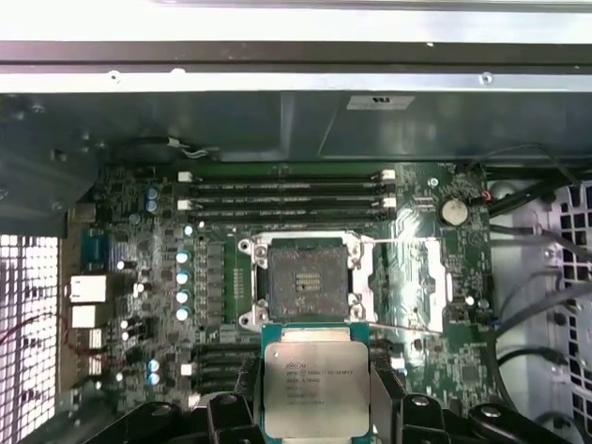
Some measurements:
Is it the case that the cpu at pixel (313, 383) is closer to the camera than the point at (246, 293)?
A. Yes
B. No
A
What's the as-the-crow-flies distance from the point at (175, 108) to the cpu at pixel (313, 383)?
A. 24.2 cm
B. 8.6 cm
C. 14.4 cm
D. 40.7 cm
C
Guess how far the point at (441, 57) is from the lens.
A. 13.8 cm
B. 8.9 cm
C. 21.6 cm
A
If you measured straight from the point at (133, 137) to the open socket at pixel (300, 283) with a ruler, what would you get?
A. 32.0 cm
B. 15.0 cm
B
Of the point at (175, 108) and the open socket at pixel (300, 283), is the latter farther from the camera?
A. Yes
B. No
A
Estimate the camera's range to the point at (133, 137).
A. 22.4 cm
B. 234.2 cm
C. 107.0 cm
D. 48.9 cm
A
